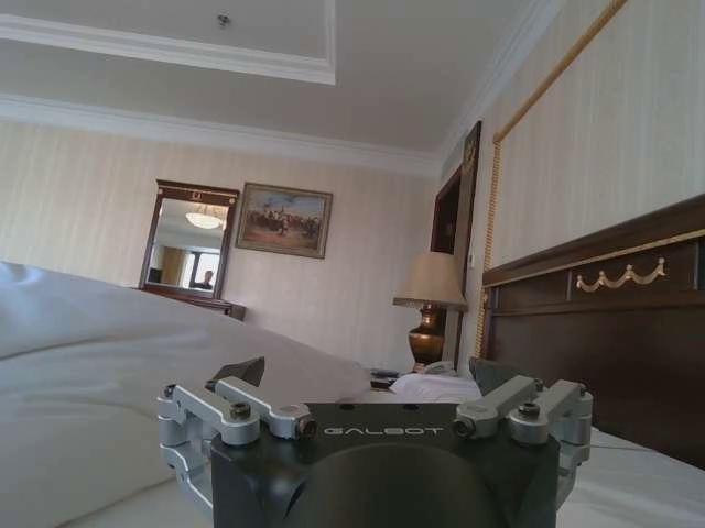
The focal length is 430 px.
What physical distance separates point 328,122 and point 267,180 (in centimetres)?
76.3

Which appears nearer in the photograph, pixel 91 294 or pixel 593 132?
pixel 91 294

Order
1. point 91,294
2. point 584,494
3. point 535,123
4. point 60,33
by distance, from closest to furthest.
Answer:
point 584,494, point 91,294, point 535,123, point 60,33

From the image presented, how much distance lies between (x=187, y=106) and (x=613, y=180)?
10.958 feet

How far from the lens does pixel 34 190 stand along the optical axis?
3766 mm

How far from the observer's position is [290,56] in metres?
2.91

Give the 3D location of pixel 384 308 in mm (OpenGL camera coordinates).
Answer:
(318, -358, -3723)

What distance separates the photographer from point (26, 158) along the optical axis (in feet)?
12.46

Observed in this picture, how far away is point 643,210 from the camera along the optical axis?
1.07 metres

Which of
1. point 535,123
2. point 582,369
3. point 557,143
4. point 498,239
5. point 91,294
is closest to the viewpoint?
point 91,294

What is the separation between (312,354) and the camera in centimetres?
109.4

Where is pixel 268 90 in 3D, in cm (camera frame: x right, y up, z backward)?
(-59.0, 130.7, -317.7)

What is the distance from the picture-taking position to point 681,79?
3.317 feet

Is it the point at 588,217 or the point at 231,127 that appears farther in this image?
the point at 231,127

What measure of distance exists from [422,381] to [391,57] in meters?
1.98

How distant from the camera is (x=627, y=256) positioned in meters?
1.05

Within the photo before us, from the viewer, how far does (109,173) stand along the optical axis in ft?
12.50

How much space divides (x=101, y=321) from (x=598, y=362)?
1149 mm

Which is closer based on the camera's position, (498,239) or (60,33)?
(498,239)

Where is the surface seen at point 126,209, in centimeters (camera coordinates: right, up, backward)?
(-195.3, 50.8, -377.3)

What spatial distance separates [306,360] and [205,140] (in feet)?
11.04

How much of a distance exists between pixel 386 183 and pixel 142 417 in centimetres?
347.1

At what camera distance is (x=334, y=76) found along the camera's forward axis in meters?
2.91
